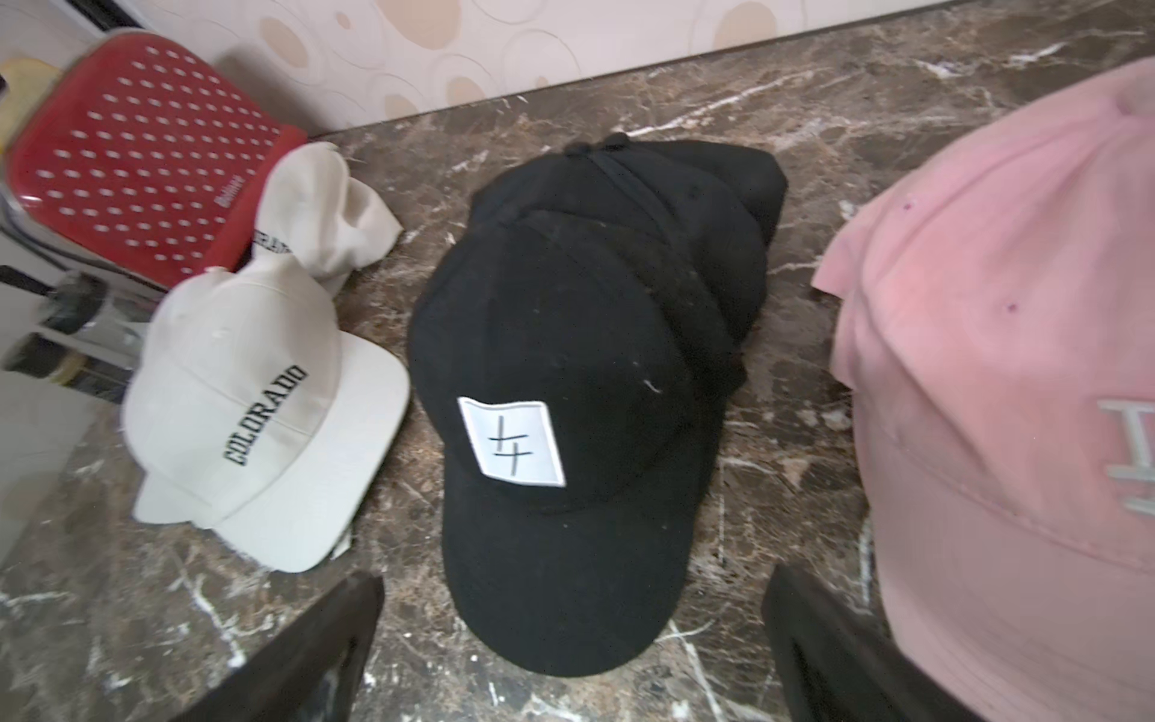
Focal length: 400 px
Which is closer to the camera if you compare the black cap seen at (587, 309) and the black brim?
The black cap
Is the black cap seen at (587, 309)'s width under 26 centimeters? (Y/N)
Y
